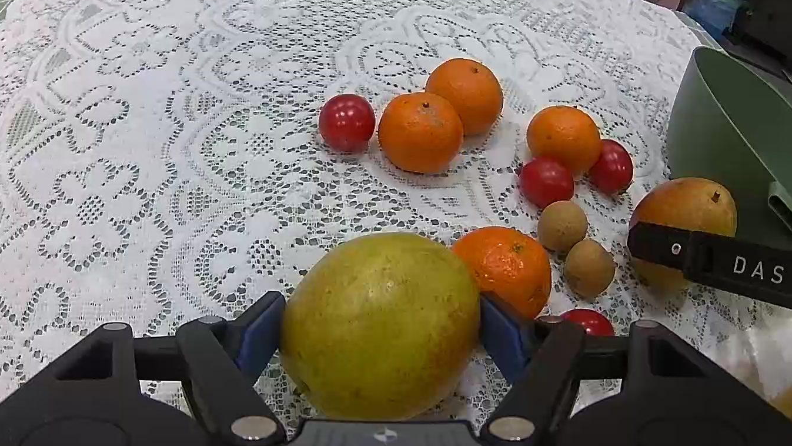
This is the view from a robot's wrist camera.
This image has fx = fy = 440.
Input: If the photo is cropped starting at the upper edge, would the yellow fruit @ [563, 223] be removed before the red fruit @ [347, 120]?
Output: no
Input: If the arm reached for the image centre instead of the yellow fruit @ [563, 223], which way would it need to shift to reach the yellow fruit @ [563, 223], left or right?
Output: right
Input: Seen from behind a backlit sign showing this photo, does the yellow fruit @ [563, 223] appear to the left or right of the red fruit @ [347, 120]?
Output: left
